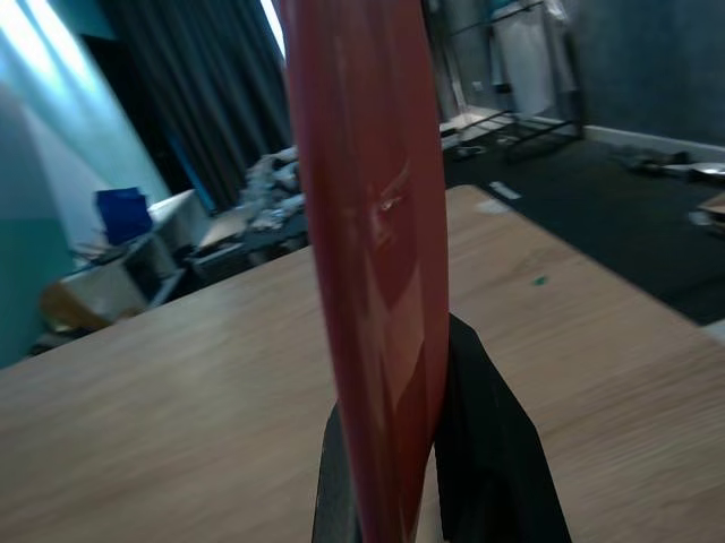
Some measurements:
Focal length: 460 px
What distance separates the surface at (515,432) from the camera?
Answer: The surface at (515,432) has a depth from the camera of 0.069 m.
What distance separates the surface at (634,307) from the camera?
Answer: The surface at (634,307) has a depth from the camera of 0.341 m.
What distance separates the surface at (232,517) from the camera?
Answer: The surface at (232,517) has a depth from the camera of 0.309 m.
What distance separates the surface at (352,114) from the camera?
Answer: The surface at (352,114) has a depth from the camera of 0.068 m.
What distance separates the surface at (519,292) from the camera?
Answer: The surface at (519,292) has a depth from the camera of 0.421 m.
